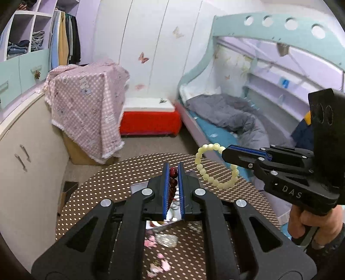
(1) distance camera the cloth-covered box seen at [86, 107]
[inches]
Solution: about 29.5in
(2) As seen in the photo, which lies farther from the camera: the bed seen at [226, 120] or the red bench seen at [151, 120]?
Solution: the red bench
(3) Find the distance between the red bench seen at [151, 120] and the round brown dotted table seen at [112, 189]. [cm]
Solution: about 118.3cm
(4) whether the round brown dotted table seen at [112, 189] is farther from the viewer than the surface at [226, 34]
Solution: no
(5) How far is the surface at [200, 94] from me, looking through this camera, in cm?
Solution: about 161.9cm
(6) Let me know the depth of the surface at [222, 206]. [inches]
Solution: about 2.5in
